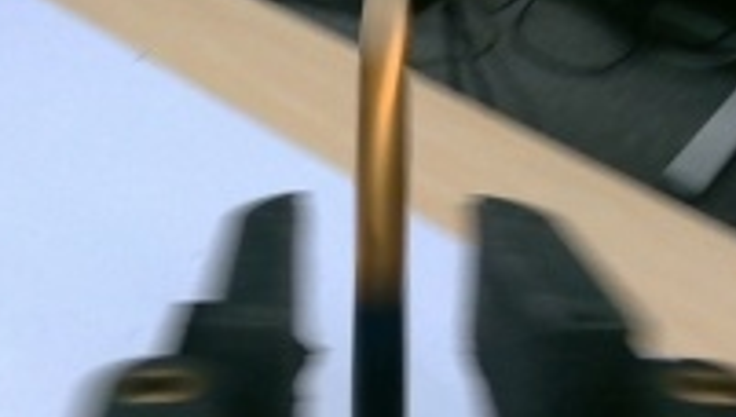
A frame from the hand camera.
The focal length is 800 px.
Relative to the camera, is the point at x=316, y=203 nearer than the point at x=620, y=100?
Yes.
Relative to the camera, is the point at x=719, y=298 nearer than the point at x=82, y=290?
No.
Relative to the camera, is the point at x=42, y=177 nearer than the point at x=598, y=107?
Yes.
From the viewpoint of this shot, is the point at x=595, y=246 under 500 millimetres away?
Yes.
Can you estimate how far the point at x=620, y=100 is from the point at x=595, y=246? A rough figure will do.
1339 millimetres.
